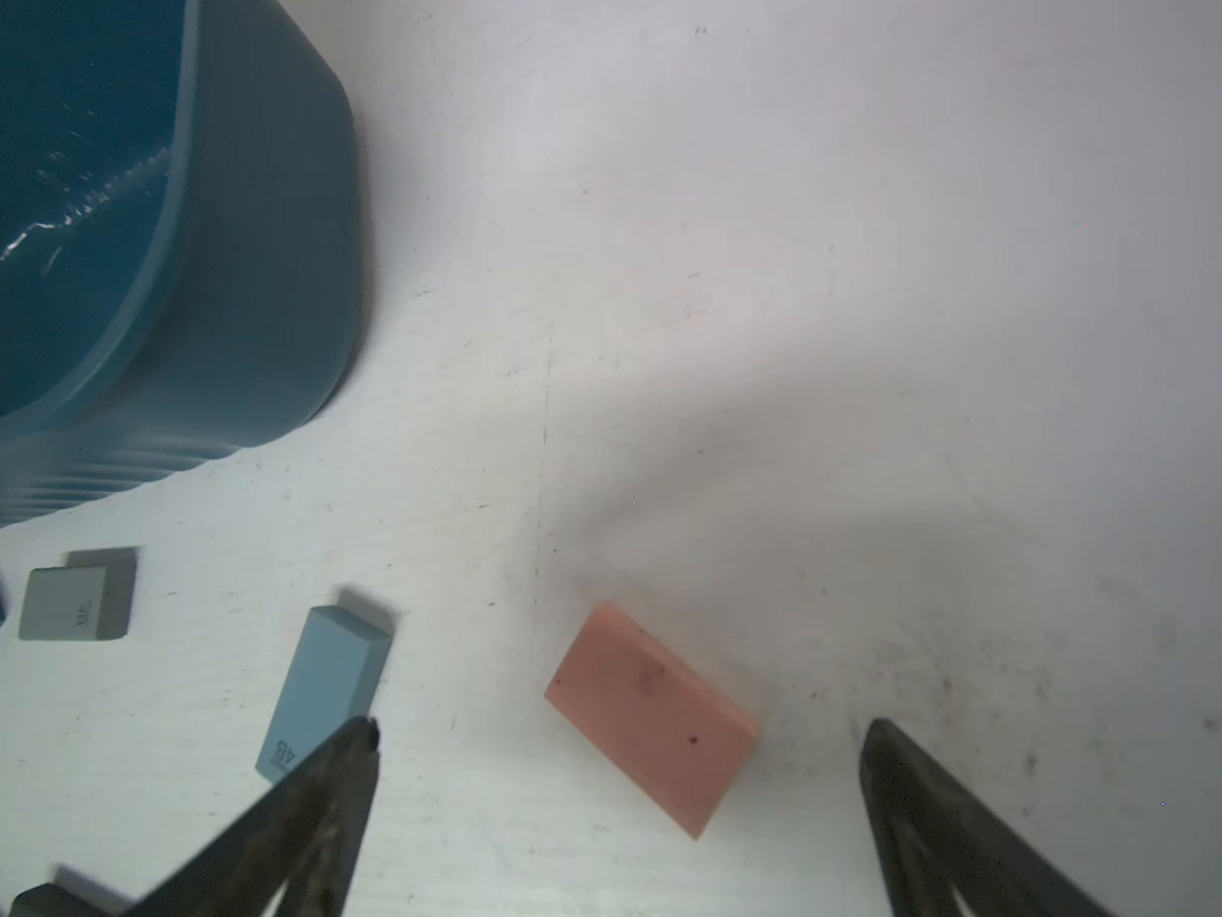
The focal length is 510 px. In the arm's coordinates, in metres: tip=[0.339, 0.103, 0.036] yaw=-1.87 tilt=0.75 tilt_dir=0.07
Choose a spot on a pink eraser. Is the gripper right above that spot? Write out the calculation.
Pink eraser: pixel (651, 716)
Where the gripper would land: (642, 720)
Error right in the picture ≈ 0.003 m
Error up in the picture ≈ 0.001 m
Picture right, in the arm's axes = (cos(yaw), sin(yaw)) = (cos(-1.87), sin(-1.87)) = (-0.295, -0.956)
Picture up, in the arm's axes = (-sin(yaw), cos(yaw)) = (0.956, -0.295)
Move = error right × picture right + error up × picture up = 0.003 × (-0.295, -0.956) + 0.001 × (0.956, -0.295) = (0.000, -0.003) m
New position = tip + move = (0.339, 0.103) + (0.000, -0.003) = (0.339, 0.100) m
Length of the move = √(0.000² + (-0.003)²) = 0.003 m
Lined up (within 0.02 m)? 0.003 < 0.02, so yes
